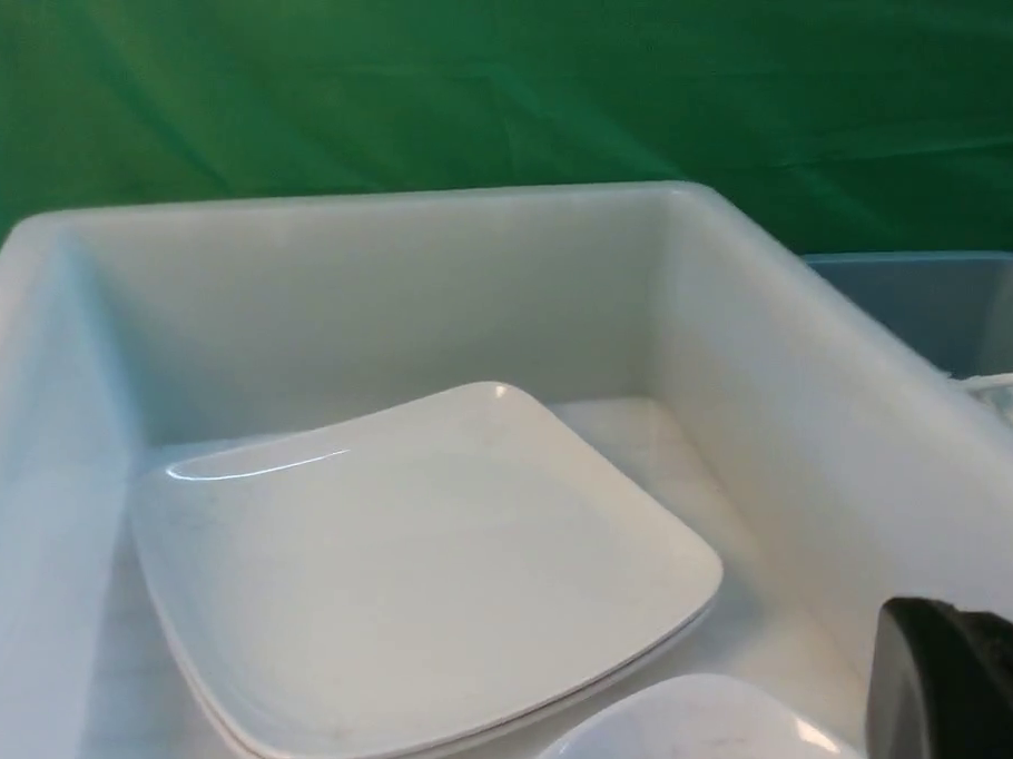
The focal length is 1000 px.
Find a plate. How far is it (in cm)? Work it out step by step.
Position in the image: (418, 569)
Edge pixels: (169, 642), (664, 509)
Size in pixels = sqrt((664 - 169)^2 + (642 - 509)^2) = 513 px
Physical size: about 24.8 cm
Distance = focal length * physical size / size in pixels = 1000 * 24.8 / 513 = 48.3 cm
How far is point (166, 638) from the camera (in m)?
0.448
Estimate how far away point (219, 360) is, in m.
0.579
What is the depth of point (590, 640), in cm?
45.8
